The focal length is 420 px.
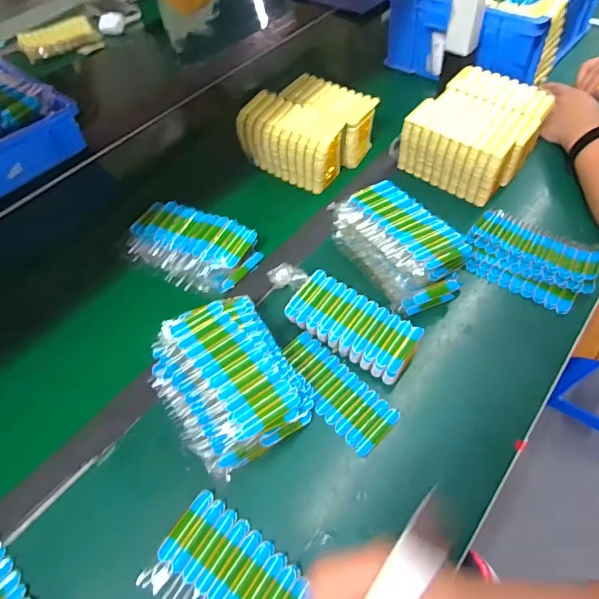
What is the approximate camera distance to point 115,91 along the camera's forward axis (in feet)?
4.458

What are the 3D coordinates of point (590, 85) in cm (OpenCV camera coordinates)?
(50.9, -37.2, 69.3)

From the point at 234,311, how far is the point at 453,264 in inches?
10.22

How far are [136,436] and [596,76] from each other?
0.902 m

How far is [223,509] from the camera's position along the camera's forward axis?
0.417 m

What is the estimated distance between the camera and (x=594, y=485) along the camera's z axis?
42.28 inches

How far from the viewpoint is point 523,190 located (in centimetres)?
65.3

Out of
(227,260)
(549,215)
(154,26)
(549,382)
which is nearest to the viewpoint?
(549,382)

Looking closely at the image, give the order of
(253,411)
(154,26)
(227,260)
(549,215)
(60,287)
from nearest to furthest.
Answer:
(253,411) → (227,260) → (549,215) → (60,287) → (154,26)

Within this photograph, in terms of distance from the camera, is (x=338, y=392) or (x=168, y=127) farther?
(x=168, y=127)

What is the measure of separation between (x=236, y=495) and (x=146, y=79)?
1.379 metres

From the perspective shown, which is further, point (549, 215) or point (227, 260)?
point (549, 215)

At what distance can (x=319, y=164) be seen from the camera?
62.2 cm

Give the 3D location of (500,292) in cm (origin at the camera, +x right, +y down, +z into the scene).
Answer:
(26.7, -0.9, 53.2)

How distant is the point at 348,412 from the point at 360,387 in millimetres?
33

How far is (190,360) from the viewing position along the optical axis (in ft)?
1.464

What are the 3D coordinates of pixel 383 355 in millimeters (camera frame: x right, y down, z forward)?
(97, 63, 465)

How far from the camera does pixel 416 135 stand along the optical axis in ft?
2.010

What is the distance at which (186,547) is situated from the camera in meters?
0.400

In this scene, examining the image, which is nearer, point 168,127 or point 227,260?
point 227,260

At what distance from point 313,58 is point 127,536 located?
126.4 cm

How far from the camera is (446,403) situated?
455 millimetres

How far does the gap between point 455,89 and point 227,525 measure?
0.685 meters
